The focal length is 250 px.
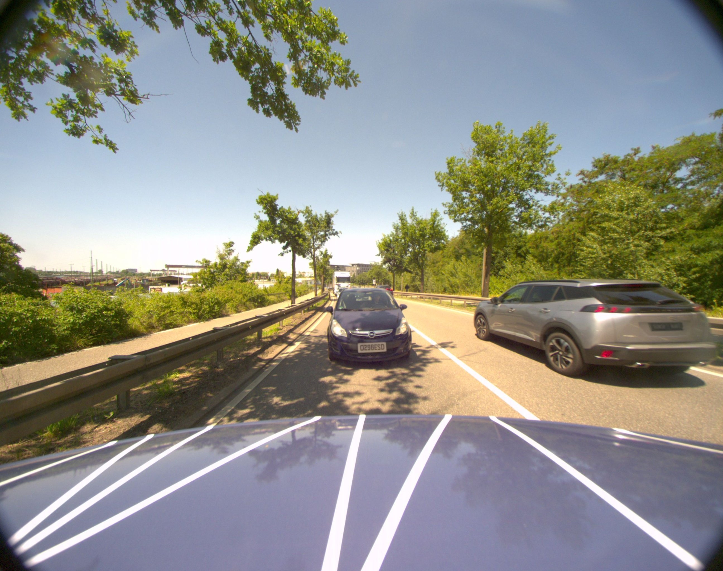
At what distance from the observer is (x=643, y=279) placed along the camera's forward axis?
46.4 ft

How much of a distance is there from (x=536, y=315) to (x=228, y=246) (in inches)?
815

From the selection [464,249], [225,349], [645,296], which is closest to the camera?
[645,296]

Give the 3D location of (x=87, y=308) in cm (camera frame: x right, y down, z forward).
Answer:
(-654, 49, 602)

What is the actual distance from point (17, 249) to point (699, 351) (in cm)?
1722

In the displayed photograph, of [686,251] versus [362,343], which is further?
[686,251]

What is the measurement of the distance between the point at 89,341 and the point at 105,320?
25.1 inches

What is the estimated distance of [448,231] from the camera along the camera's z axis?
25771 mm

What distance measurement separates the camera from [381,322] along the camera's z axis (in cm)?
506

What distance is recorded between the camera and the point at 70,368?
4862mm

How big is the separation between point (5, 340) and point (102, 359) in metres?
1.42

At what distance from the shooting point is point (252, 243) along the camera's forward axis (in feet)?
39.5

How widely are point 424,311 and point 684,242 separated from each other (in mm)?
17432

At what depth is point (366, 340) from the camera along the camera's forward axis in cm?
461

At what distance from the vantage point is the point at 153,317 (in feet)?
26.3

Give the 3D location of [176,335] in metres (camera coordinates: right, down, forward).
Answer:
(-5.91, 1.50, 8.06)

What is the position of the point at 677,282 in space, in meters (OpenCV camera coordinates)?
(15.66, -0.30, 12.63)

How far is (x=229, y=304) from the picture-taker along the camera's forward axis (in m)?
13.3

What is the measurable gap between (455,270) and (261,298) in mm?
27604

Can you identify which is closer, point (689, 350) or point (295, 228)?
point (689, 350)

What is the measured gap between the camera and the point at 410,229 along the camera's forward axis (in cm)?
2416

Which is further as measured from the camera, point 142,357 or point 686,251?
point 686,251

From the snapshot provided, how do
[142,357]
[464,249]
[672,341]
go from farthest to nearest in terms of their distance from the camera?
[464,249] → [142,357] → [672,341]
